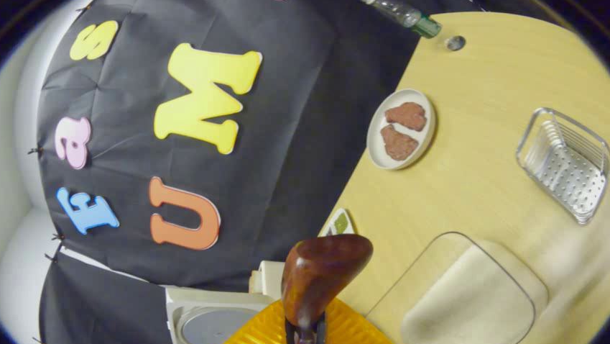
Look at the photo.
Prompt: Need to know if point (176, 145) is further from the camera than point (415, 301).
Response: yes

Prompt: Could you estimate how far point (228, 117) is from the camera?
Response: about 0.661 m

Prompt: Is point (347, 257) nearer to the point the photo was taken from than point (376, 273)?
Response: yes

